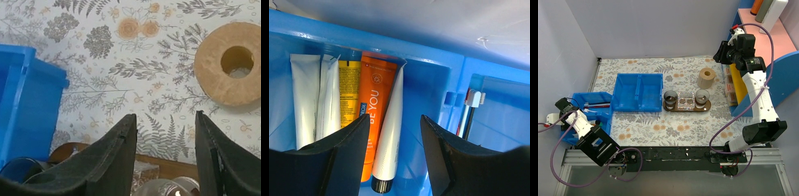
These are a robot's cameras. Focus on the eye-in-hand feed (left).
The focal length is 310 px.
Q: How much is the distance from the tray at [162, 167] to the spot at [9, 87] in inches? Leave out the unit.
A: 13.4
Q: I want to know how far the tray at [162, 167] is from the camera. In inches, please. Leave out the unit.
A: 18.1
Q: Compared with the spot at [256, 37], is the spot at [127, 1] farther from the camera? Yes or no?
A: Yes.
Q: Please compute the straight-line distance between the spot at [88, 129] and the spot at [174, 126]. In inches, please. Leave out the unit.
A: 6.0
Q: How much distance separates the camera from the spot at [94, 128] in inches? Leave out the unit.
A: 21.3
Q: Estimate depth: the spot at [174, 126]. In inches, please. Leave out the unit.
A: 19.2
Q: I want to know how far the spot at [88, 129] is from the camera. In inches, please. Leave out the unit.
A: 21.5
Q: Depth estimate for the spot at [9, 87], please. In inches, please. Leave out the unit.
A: 24.3
